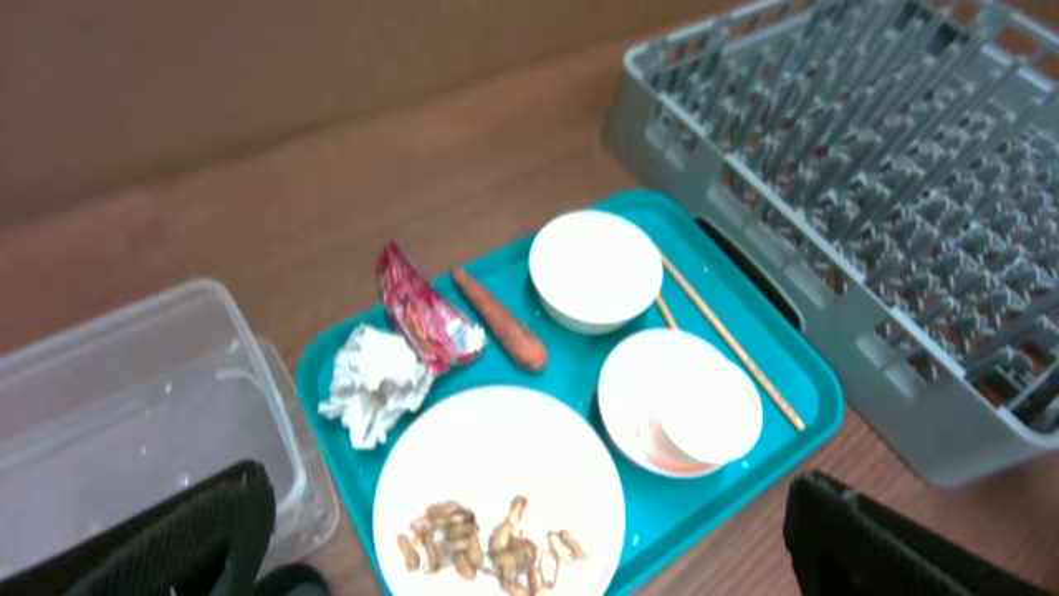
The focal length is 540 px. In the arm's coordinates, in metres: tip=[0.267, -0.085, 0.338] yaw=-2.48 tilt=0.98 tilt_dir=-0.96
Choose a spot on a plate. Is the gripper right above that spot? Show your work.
Plate: at (502, 444)
Where the gripper would land: (490, 576)
Gap right in the image ≈ 0.005 m
Gap up in the image ≈ 0.096 m
Image right, in the arm's axes = (cos(yaw), sin(yaw)) = (cos(-2.48), sin(-2.48)) = (-0.789, -0.614)
Image up, in the arm's axes = (-sin(yaw), cos(yaw)) = (0.614, -0.789)
Move = gap right · image right + gap up · image up = 0.005 · (-0.789, -0.614) + 0.096 · (0.614, -0.789) = (0.055, -0.079) m
Target = tip + move = (0.267, -0.085) + (0.055, -0.079) = (0.322, -0.164) m
Distance to move = √(0.055² + (-0.079)²) = 0.096 m
Lined up (within 0.02 m)? 0.096 ≥ 0.02, so no
